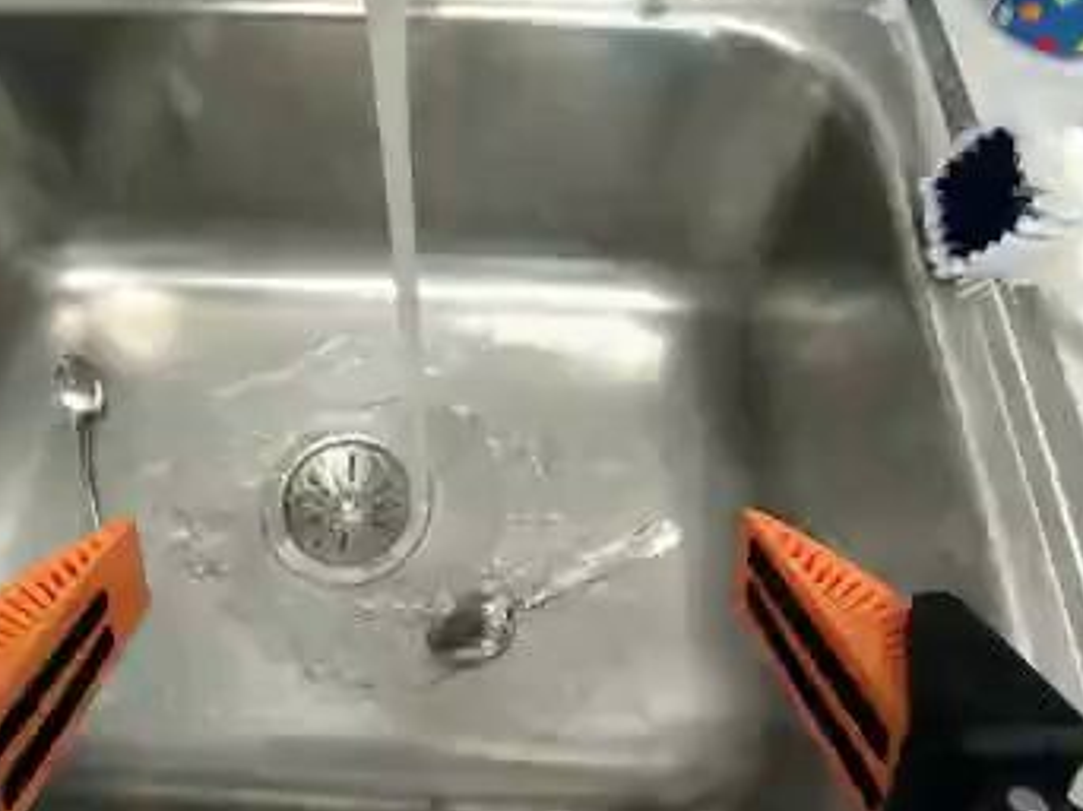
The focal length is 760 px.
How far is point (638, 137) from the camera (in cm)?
45.3
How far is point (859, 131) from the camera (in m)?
0.368
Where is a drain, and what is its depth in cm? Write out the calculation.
Position in the image: (346, 521)
Opposite edges: (274, 544), (410, 476)
Size in the image = √((410 − 274)² + (544 − 476)²) = 152 px
Physical size ≈ 10.0 cm
Distance = focal length × physical size ÷ size in the image = 760 × 10.0 ÷ 152 = 50.0 cm
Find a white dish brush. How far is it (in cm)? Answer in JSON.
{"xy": [1021, 210], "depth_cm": 27.9}
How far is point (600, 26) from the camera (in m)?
0.401
